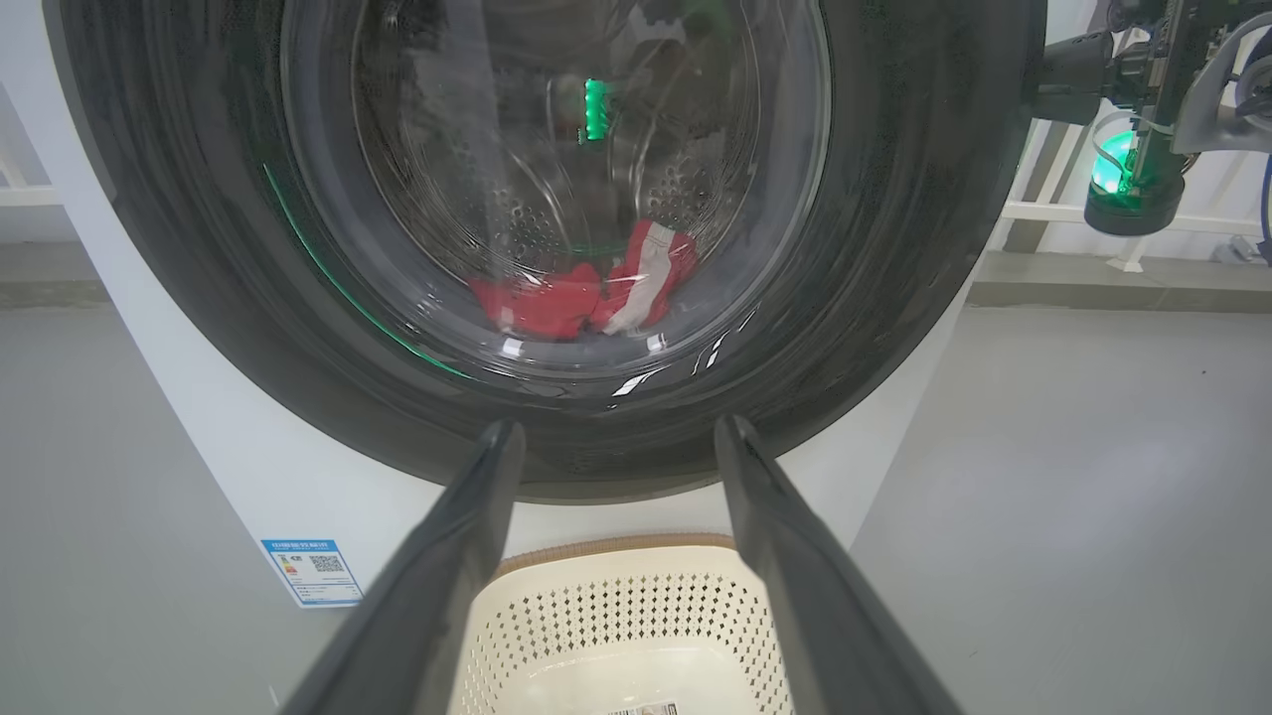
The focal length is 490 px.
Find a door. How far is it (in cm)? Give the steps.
Location: (893, 249)
Endpoints: (140, 250), (981, 250)
Span in the image = 981 − 140 = 841 px
Actual span ≈ 45.4 cm
Distance = focal length × actual span ÷ span in the image = 490 × 45.4 ÷ 841 = 26.5 cm
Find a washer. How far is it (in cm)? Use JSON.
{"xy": [248, 467], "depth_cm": 38.0}
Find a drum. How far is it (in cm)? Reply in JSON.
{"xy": [517, 218], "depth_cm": 37.6}
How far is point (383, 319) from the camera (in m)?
0.320
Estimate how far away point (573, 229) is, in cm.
38.6
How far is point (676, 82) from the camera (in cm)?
30.7
